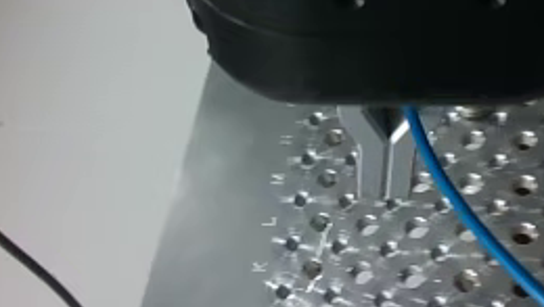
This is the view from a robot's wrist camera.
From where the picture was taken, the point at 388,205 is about 0.256 meters away.
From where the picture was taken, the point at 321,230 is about 0.260 meters away.
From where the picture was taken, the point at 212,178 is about 0.290 meters away.
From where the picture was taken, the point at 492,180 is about 0.245 meters away.
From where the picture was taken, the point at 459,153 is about 0.255 meters away.
